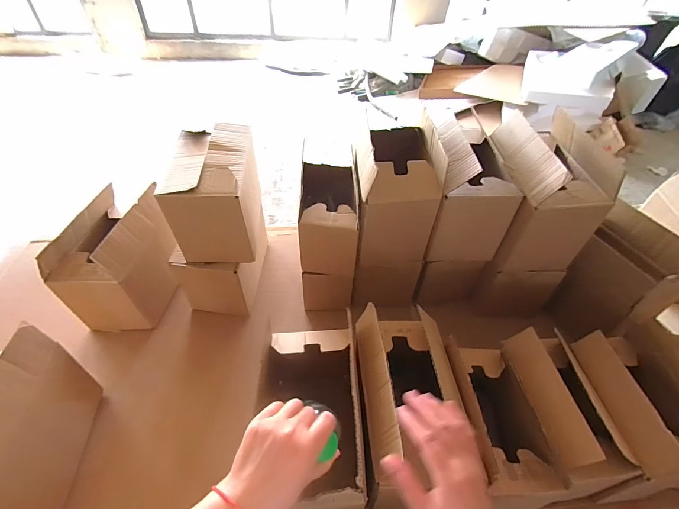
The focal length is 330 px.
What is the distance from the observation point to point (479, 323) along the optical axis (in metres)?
0.84

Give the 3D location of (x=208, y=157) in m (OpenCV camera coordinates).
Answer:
(-0.231, -0.170, 0.585)

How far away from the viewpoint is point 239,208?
1.761 feet

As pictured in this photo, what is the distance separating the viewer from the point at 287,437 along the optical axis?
302 mm

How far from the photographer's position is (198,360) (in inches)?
26.36

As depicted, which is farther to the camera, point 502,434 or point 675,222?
point 675,222

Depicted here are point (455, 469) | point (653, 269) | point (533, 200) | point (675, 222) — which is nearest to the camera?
point (455, 469)

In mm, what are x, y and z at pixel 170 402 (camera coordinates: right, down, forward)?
(-315, 274, 616)

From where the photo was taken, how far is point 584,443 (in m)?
0.43

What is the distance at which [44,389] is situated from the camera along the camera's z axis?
18.24 inches

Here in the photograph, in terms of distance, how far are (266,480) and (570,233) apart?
610 millimetres

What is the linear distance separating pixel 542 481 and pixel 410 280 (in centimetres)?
37.6

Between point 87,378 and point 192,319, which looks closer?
point 87,378

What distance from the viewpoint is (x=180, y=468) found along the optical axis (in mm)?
558

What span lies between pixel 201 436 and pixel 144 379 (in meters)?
0.16

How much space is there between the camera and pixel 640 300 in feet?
1.87

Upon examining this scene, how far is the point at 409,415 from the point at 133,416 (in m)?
0.52

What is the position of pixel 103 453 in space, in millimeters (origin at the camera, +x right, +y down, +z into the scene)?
(-389, 328, 548)

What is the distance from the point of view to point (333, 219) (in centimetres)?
57.0

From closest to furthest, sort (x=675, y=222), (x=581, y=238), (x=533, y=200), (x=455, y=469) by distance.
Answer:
(x=455, y=469) → (x=533, y=200) → (x=581, y=238) → (x=675, y=222)

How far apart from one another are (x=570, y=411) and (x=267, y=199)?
92.74 inches

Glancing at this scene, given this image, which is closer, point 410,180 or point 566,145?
point 410,180

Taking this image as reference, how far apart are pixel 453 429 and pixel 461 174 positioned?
1.209 feet
